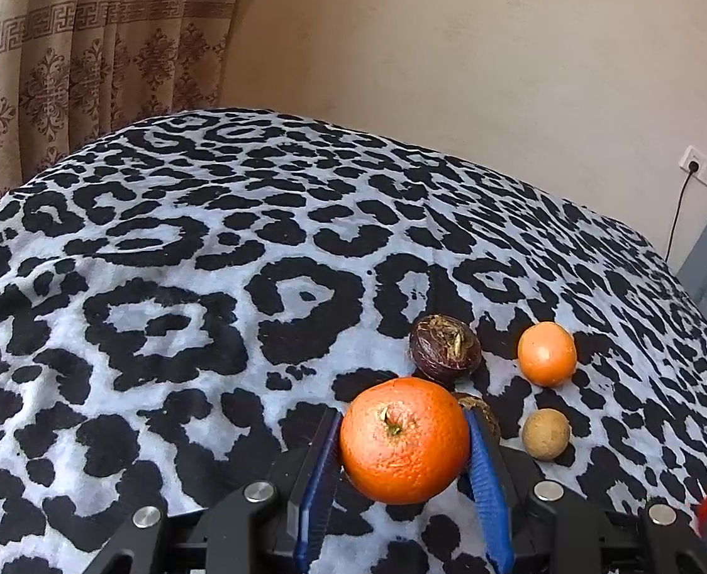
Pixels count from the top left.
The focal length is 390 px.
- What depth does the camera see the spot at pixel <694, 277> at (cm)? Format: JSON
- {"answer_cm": 96.5}
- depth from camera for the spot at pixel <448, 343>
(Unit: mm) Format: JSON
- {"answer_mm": 196}
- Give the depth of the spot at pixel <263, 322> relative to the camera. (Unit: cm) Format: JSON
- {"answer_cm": 20.6}
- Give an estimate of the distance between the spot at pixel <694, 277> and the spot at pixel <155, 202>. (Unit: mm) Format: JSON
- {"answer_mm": 1504}
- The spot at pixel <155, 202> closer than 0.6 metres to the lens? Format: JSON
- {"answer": true}
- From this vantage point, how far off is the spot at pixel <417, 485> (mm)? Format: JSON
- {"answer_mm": 93}
